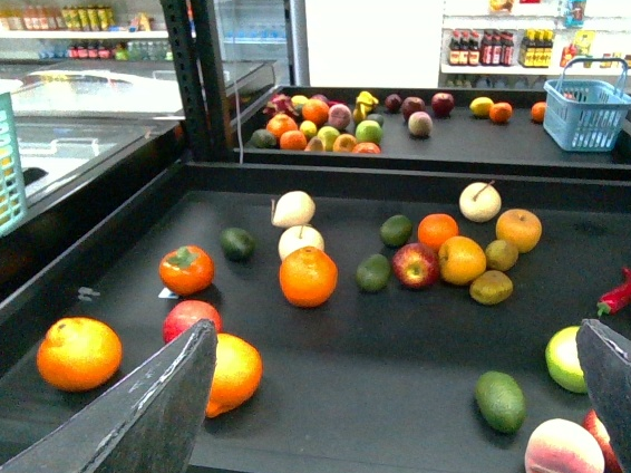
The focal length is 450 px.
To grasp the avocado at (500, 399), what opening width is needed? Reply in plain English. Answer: For the avocado at (500, 399), the width is 5.4 centimetres.
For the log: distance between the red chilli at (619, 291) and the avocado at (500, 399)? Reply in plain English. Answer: The segment joining the red chilli at (619, 291) and the avocado at (500, 399) has a length of 34.4 centimetres.
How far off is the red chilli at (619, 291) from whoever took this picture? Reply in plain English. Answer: The depth of the red chilli at (619, 291) is 72.0 centimetres.
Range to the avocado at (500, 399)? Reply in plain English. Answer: The avocado at (500, 399) has a depth from the camera of 52.0 centimetres.
